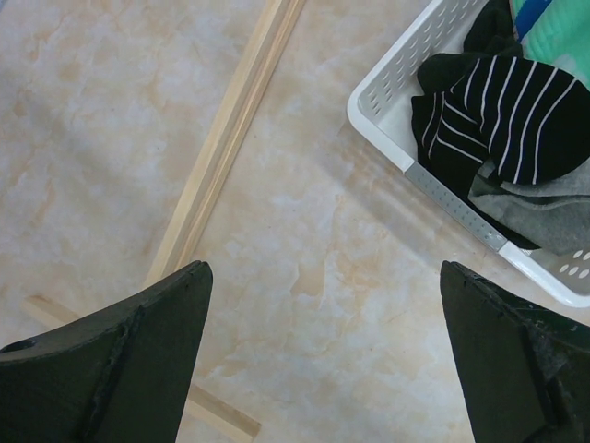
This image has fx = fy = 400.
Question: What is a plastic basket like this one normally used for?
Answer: It is used for holding and carrying things such as laundry.

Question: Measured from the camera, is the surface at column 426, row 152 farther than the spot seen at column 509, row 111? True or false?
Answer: true

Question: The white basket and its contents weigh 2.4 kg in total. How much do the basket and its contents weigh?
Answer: 2.4 kg

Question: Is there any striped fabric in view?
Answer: Yes, there is.

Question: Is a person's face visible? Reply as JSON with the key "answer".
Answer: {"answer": "no"}

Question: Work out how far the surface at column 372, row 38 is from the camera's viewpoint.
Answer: 35.6 centimetres

